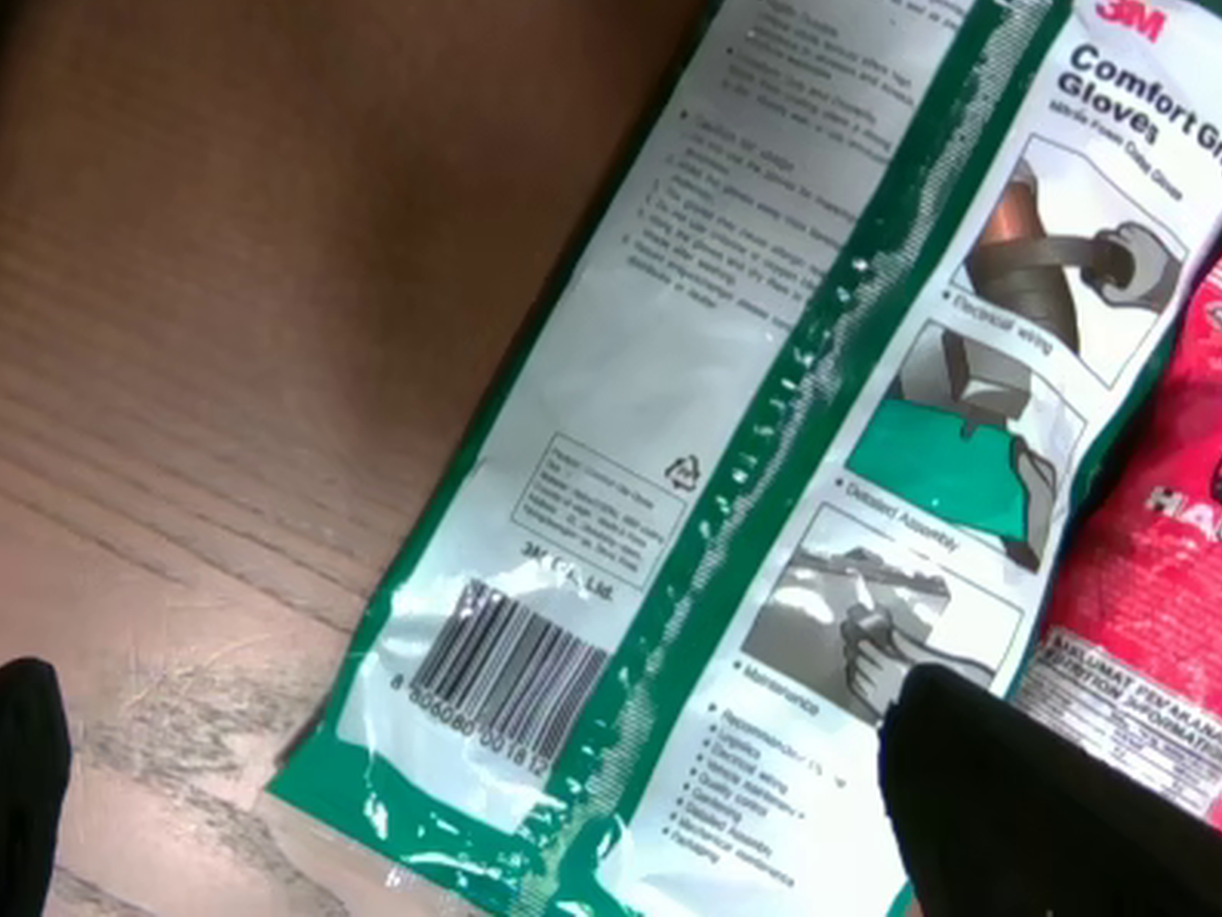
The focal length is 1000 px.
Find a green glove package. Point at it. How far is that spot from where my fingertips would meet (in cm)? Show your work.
Where the fingertips would meet: pixel (457, 719), depth: about 9.5 cm
Green glove package: pixel (971, 130), depth: about 22.5 cm
Forward = object depth - fingertip depth = 22.5 - 9.5 = 13.0 cm
Right of the fingertips: about 11.5 cm
Down from the fingertips: about -8.7 cm
Straight-line distance = sqrt(forward^2 + right^2 + down^2) = sqrt(13.0^2 + 11.5^2 + (-8.7)^2) = 19.4 cm
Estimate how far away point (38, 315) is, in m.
0.236
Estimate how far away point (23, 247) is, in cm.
23.7
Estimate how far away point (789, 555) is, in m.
0.225
